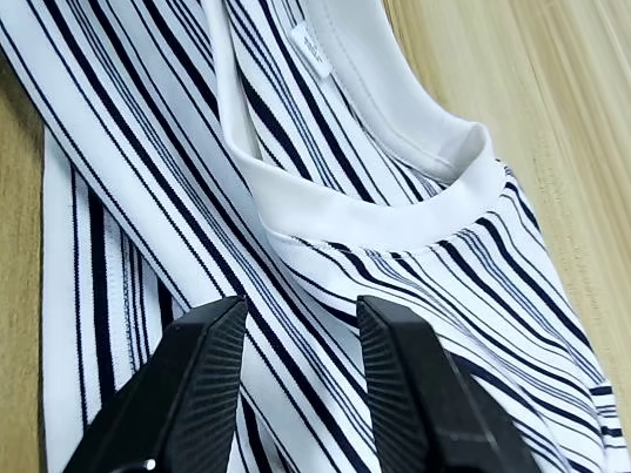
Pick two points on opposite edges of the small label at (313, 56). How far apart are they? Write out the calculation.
Real span ≈ 2.5 cm
Endpoints: (295, 27), (326, 77)
Span in pixels = √((326 − 295)² + (77 − 27)²) = 59 px
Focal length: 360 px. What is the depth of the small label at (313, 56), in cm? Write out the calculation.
Depth = focal length × real span ÷ span in pixels = 360 × 2.5 ÷ 59 = 15.3 cm
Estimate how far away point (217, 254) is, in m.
0.121
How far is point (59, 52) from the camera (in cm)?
11.9
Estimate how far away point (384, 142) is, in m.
0.162
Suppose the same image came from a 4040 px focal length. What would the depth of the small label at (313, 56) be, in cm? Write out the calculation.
Depth = focal length × real span ÷ span in pixels = 4040 × 2.5 ÷ 59 = 171.2 cm
